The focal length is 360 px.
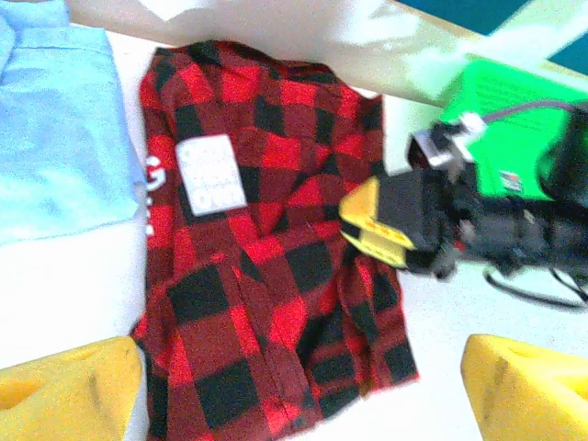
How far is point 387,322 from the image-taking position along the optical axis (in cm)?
35.9

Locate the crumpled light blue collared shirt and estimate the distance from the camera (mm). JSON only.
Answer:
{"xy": [55, 138], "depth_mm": 278}

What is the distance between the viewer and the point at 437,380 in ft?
1.33

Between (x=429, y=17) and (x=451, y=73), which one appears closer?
(x=429, y=17)

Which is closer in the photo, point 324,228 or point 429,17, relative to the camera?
point 324,228

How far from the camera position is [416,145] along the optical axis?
326mm

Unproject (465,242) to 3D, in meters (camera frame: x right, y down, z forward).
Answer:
(0.119, 0.015, 0.252)

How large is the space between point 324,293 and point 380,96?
0.28m

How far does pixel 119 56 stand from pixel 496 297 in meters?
0.55

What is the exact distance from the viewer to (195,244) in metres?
0.31

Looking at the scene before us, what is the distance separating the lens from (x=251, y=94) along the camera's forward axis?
39.4cm

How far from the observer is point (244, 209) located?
335 mm

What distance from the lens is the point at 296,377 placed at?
0.904 feet

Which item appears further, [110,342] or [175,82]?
[175,82]

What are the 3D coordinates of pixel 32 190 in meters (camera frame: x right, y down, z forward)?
(-0.194, -0.022, 0.264)

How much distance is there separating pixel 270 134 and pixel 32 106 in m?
0.21

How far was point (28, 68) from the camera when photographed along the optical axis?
0.28m

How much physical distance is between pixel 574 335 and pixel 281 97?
0.55 m
